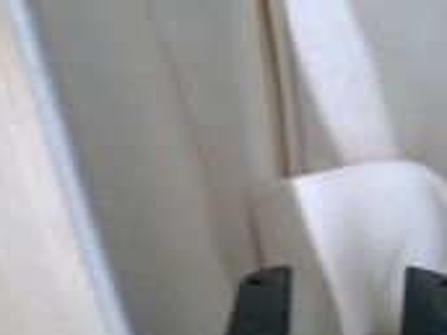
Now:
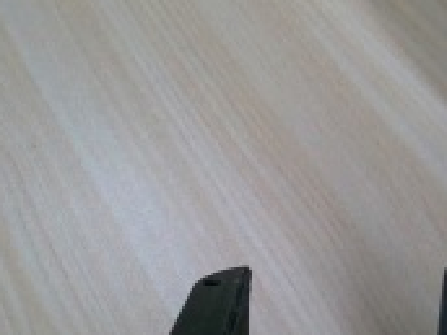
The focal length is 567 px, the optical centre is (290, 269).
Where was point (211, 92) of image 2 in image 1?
out of view
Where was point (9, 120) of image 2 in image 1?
out of view
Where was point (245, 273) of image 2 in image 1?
on the gripper
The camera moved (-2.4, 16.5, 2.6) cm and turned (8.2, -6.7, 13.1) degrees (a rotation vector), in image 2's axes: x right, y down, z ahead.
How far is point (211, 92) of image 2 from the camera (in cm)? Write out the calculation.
Same point in image 1: out of view, so can't triangulate
Depth ≈ 16.8 cm
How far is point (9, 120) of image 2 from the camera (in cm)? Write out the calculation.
Same point in image 1: out of view, so can't triangulate
Depth ≈ 18.7 cm
